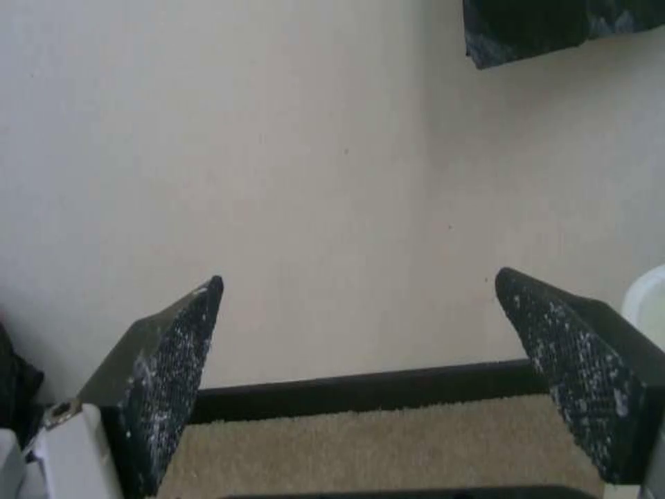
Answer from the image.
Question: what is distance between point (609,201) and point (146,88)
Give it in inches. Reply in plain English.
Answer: Measured point to point, point (609,201) and point (146,88) are 22.9 in apart.

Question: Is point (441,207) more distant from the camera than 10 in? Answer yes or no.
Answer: Yes

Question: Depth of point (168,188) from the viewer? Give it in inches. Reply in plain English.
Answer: The depth of point (168,188) is 16.8 in.

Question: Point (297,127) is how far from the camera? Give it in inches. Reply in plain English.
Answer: Along the camera's viewing axis, point (297,127) is 15.7 in out.

